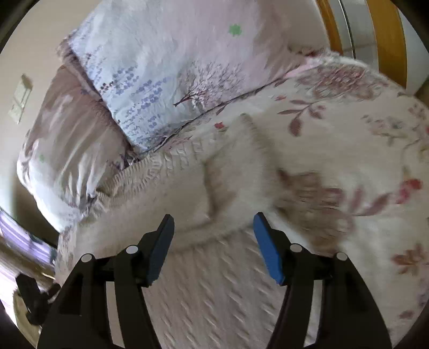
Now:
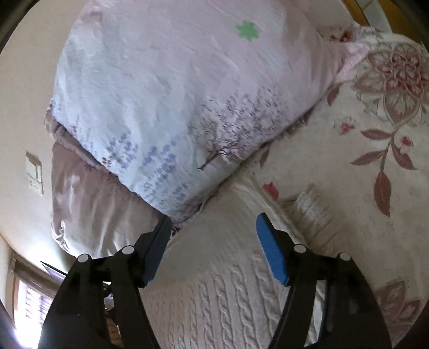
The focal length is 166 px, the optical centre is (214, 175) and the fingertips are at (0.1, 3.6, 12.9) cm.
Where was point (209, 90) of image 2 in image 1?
[199, 55]
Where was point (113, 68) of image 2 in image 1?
[146, 23]
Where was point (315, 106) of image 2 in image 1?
[264, 86]
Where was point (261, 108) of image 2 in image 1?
[226, 75]
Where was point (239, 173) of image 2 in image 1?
[199, 119]
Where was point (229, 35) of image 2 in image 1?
[224, 29]
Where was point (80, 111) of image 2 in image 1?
[104, 43]
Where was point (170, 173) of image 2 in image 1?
[153, 103]
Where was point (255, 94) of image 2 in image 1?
[226, 65]
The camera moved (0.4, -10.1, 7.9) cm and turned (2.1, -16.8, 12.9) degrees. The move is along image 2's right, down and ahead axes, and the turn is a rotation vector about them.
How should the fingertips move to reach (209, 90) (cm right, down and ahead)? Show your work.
Same point in image 1: (199, 55)
Lens distortion: too large to triangulate
Depth by eye: about 15.3 cm
Right of the camera: about -0.5 cm
Down from the camera: about -8.6 cm
Offset = (right, down, depth) - fingertips = (-0.5, -8.6, 15.3) - (0.1, 3.6, 12.9) = (-0.6, -12.2, 2.4) cm
Between the fingers? no
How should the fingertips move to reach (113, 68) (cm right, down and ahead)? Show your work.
Same point in image 1: (146, 23)
Lens distortion: too large to triangulate
Depth by eye: about 13.4 cm
Right of the camera: about -11.6 cm
Down from the camera: about -12.4 cm
Offset = (right, down, depth) - fingertips = (-11.6, -12.4, 13.4) - (0.1, 3.6, 12.9) = (-11.7, -16.0, 0.5) cm
Between the fingers? no
